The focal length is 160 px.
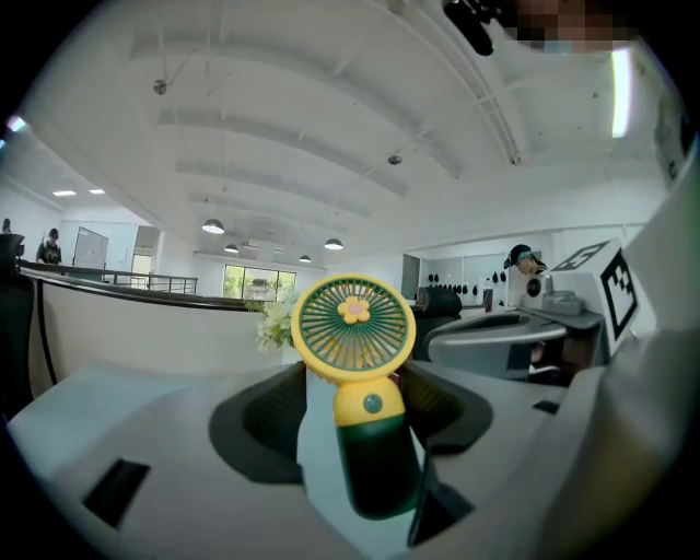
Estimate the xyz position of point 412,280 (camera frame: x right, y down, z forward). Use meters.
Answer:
(1.866, -0.049, 4.874)

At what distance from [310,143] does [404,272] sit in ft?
12.85

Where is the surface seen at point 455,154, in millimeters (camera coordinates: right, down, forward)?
(1853, -2285, 2226)

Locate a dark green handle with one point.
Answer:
(372, 459)

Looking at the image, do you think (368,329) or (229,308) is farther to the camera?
(229,308)

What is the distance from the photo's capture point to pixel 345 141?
7.976 feet

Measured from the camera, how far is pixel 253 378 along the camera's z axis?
2.96 inches

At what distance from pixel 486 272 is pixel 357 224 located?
13.554ft

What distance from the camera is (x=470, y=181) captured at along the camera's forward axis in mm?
2513

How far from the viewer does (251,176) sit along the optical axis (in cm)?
310.1

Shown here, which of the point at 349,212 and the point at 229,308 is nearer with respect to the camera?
the point at 229,308

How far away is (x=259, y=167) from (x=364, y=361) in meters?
4.31

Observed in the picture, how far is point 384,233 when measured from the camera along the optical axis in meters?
4.43

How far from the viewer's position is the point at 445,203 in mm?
2996

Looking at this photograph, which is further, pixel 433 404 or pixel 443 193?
pixel 443 193

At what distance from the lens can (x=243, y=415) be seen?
0.05m

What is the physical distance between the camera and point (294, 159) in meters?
2.78

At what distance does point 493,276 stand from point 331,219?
195.33 inches
